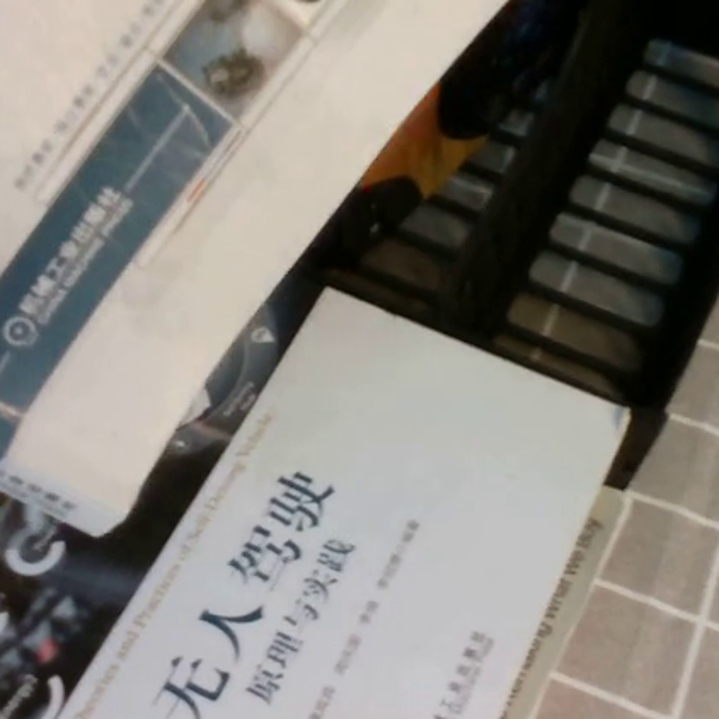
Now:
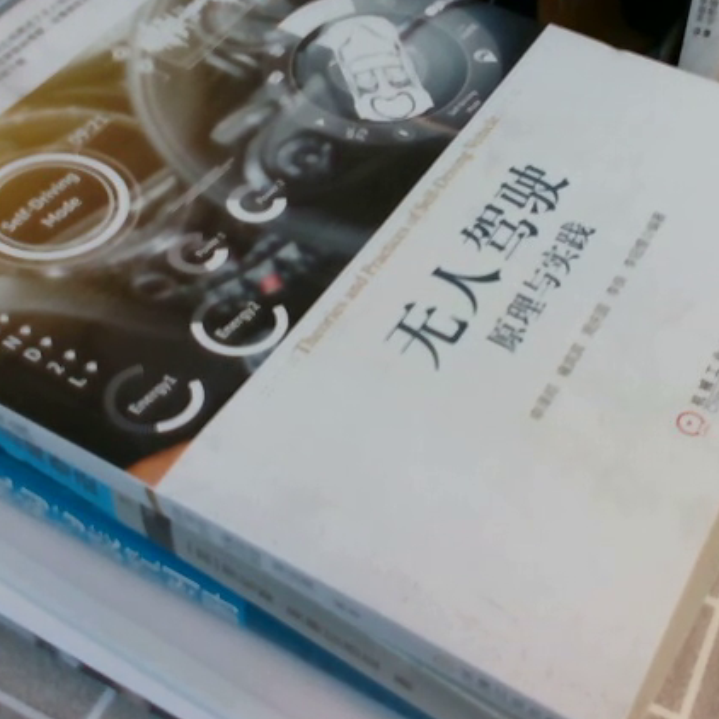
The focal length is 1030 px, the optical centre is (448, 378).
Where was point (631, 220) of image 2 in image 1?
[387, 531]
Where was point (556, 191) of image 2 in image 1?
[320, 502]
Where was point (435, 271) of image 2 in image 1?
[202, 615]
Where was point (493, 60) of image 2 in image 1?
[269, 340]
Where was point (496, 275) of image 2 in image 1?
[259, 612]
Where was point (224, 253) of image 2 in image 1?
[3, 617]
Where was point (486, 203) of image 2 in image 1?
[254, 524]
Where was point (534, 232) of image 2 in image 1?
[297, 555]
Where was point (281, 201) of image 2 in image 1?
[59, 545]
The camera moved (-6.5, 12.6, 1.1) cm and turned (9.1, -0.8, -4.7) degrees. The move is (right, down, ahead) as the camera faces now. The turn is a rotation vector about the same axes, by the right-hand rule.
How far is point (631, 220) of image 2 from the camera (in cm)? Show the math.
In image 1: (387, 531)
Lens distortion: small
Without the rotation = (387, 531) rotated by (-9.1, 0.8, 4.7) degrees = (380, 698)
Disparity in y = 698 − 220 = 478 px
Pixels from centre = 698 − 378 = 320 px
Depth = (focal length × move down − pixels from centre × move ahead) ÷ disparity = (1030 × 12.6 − 320 × 1.1) ÷ 478 = (12978 − 352) ÷ 478 = 12626 ÷ 478 = 26.4 cm
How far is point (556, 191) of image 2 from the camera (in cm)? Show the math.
In image 1: (320, 502)
Lens distortion: small
Without the rotation = (320, 502) rotated by (-9.1, 0.8, 4.7) degrees = (314, 661)
Disparity in y = 661 − 191 = 470 px
Pixels from centre = 661 − 378 = 283 px
Depth = (focal length × move down − pixels from centre × move ahead) ÷ disparity = (1030 × 12.6 − 283 × 1.1) ÷ 470 = (12978 − 311.3) ÷ 470 = 12666.7 ÷ 470 = 27.0 cm
